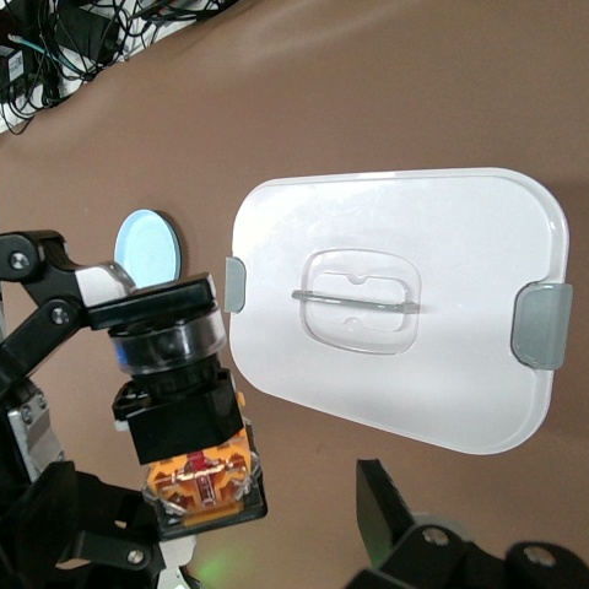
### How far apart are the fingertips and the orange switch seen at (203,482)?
Distance is 2.0 cm.

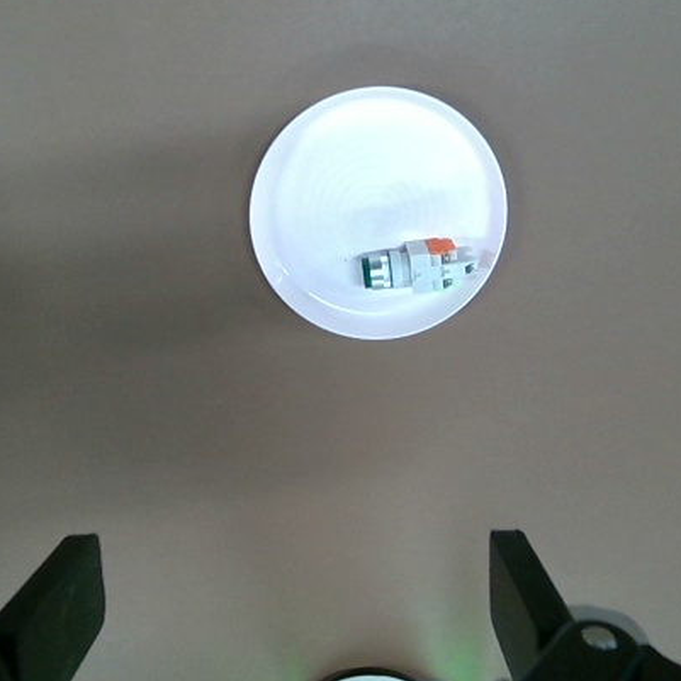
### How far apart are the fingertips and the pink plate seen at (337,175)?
Distance is 34.4 cm.

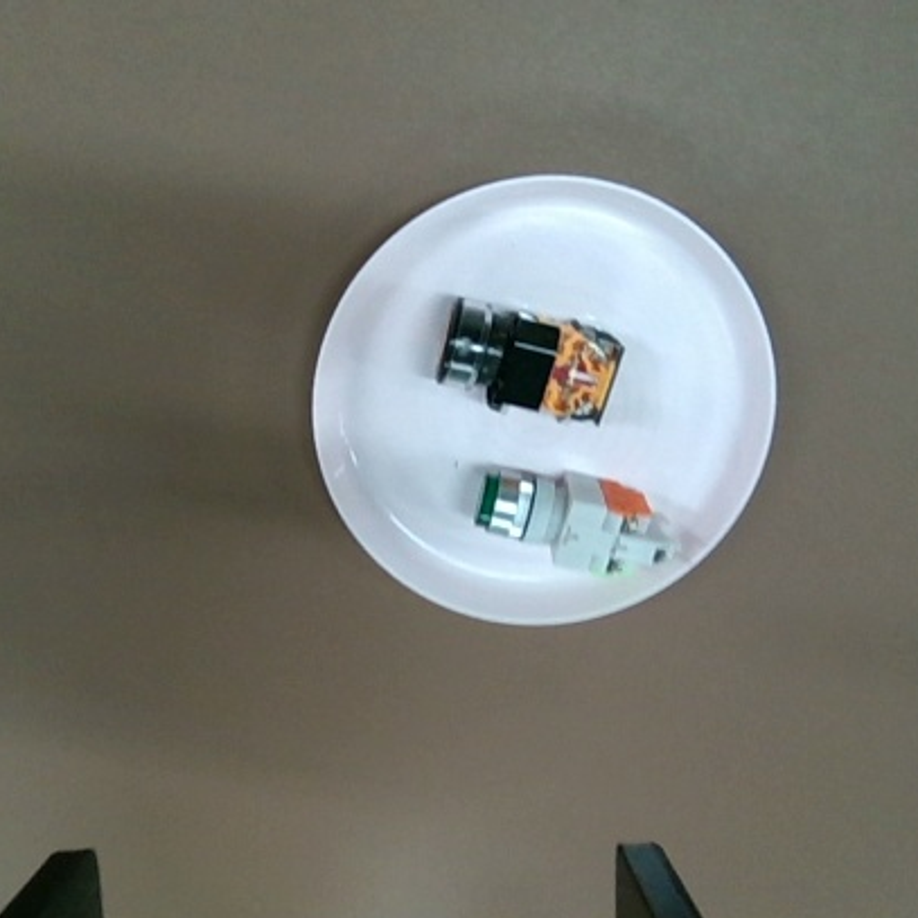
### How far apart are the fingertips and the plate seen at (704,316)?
Distance is 26.2 cm.

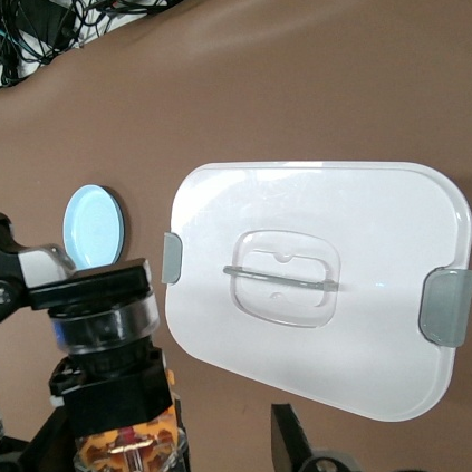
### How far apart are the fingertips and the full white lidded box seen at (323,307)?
Distance is 29.4 cm.

